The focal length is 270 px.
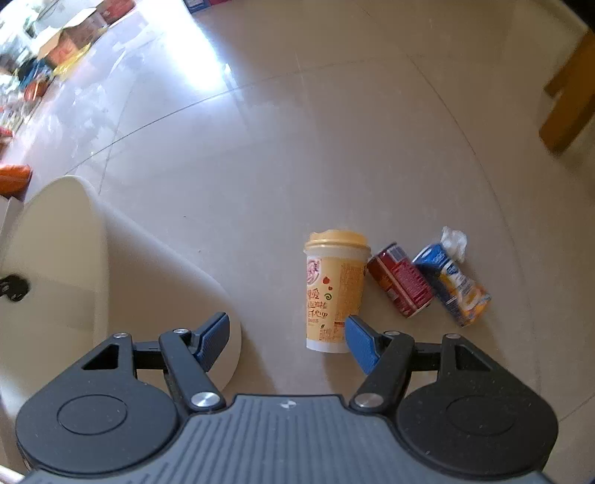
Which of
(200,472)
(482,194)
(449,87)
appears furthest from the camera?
(449,87)

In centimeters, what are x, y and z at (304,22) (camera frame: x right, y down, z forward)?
(4.7, -65.7, 58.9)

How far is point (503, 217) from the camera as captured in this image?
340mm

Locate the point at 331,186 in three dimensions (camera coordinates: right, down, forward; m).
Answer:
(0.068, -0.102, 0.419)

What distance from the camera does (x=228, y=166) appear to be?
47.7cm

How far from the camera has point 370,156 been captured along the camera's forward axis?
419 mm

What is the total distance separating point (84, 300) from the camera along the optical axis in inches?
11.34

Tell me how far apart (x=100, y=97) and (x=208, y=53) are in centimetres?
49.2

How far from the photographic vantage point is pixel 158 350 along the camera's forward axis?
84 millimetres

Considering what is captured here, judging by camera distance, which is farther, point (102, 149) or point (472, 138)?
point (102, 149)

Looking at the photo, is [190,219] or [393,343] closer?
[393,343]

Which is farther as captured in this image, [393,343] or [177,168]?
[177,168]

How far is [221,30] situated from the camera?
2.213ft

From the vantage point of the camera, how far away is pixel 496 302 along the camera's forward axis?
0.309 meters

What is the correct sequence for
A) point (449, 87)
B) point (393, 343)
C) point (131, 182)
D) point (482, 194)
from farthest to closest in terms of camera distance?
point (131, 182) → point (449, 87) → point (482, 194) → point (393, 343)

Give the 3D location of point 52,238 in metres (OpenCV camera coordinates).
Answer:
(-0.265, -0.015, 0.226)

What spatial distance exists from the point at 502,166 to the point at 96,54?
200.1cm

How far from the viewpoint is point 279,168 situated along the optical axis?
0.450 meters

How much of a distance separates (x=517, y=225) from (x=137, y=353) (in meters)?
0.493

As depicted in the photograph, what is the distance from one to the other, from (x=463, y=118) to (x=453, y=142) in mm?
75

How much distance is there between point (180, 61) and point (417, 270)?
0.856m

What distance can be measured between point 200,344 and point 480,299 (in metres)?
0.329

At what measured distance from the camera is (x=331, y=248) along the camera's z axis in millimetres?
309
